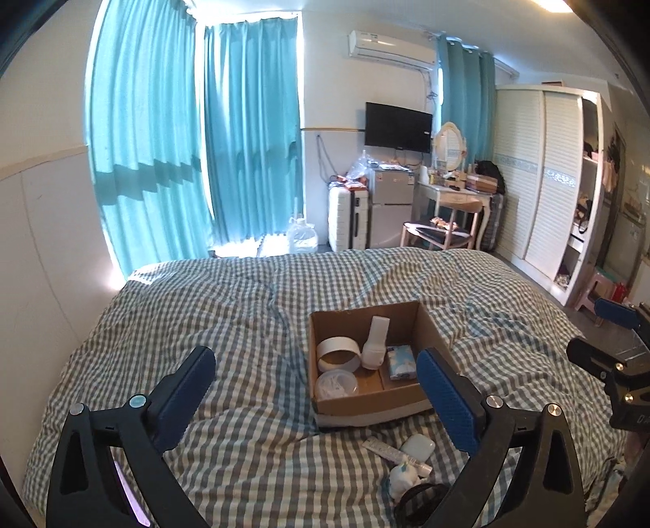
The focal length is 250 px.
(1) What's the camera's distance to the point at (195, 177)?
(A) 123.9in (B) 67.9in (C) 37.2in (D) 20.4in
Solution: (B) 67.9in
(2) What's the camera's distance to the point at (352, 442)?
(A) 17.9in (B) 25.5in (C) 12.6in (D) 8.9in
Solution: (C) 12.6in
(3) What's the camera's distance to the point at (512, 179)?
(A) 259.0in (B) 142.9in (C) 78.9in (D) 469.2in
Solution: (C) 78.9in
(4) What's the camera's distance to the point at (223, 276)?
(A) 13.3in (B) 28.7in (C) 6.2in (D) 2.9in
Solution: (B) 28.7in
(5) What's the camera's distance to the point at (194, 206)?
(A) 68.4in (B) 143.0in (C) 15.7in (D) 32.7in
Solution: (A) 68.4in
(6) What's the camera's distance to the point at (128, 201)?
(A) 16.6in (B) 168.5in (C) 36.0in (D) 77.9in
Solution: (C) 36.0in
